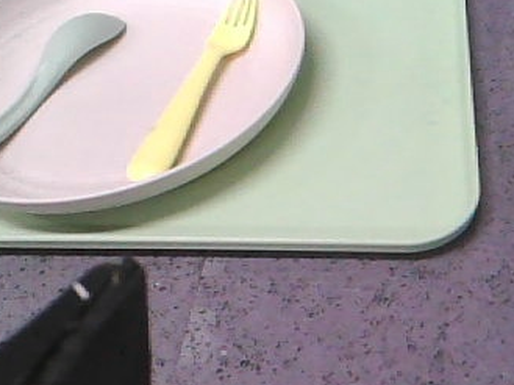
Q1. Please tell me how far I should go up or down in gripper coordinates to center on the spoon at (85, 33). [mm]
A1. You'd move 57 millimeters down.

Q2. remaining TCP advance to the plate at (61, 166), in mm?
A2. About 275 millimeters, forward only.

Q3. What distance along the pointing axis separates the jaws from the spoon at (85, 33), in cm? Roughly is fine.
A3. I'd say 36 centimeters.

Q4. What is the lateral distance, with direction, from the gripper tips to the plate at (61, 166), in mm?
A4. I'd say 144 millimeters left.

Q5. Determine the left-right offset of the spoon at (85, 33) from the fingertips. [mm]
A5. That's 152 millimeters left.

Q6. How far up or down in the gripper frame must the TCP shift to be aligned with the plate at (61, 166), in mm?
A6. Shift 106 millimeters down.

